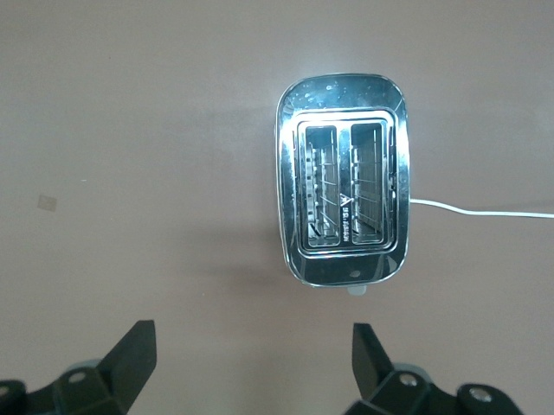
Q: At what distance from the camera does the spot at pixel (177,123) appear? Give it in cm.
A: 54.9
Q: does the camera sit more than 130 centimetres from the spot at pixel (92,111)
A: No
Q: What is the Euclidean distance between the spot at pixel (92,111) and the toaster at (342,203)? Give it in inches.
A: 17.2
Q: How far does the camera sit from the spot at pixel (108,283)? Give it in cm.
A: 58.1
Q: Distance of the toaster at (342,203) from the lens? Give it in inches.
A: 15.4
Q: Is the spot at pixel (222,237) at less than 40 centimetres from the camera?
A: No
